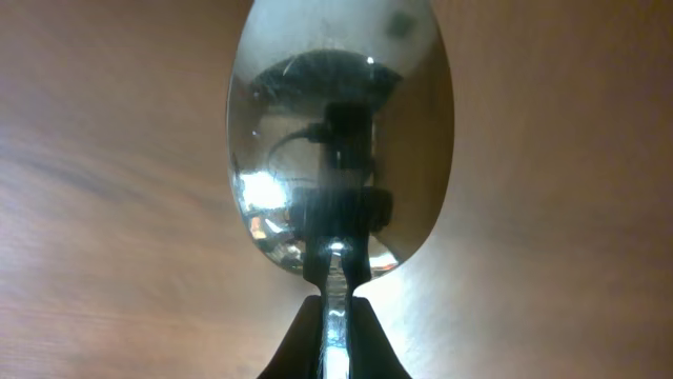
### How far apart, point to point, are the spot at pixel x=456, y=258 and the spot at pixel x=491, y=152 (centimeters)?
5.7 centimeters.

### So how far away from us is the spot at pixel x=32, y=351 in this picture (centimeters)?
18.7 centimeters.

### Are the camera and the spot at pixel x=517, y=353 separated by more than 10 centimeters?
Yes.

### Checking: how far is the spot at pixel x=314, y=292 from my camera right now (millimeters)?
179 millimeters.

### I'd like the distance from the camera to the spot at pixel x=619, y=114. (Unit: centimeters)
15.0 centimeters.

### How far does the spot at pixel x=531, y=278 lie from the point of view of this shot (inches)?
7.2 inches.

